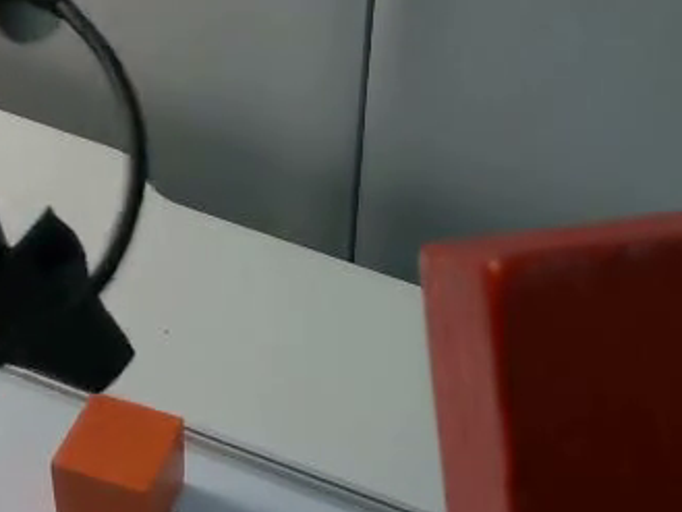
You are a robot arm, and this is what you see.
Taking depth into account, the spot at 332,139 and the orange cube at 119,473 are 11.7 in apart.
Between the spot at 332,139 and the orange cube at 119,473, the one closer to the camera is the orange cube at 119,473.
The real-world distance between the spot at 36,251 and the spot at 614,405 is approximately 13.3 in.
The real-world distance between the spot at 38,357 and the spot at 413,494 is approximately 10.9 in.
Looking at the spot at 413,494 and the spot at 36,251, the camera sits closer to the spot at 36,251.
Looking through the camera, the spot at 639,81 is about 26.5 in away.
Between the spot at 614,405 and the spot at 620,210, the one that comes first in depth is the spot at 614,405.
